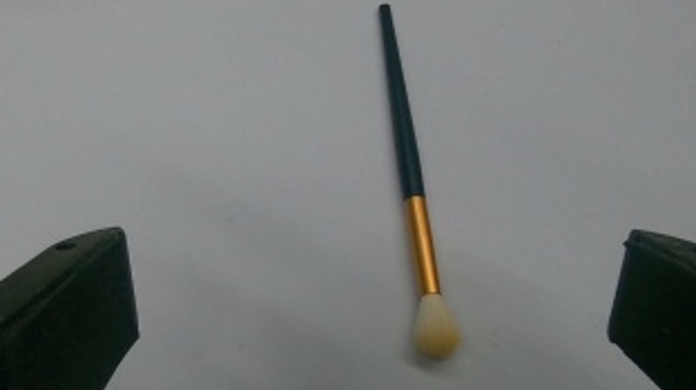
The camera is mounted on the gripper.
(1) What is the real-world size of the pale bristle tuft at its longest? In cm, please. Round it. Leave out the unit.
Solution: 2
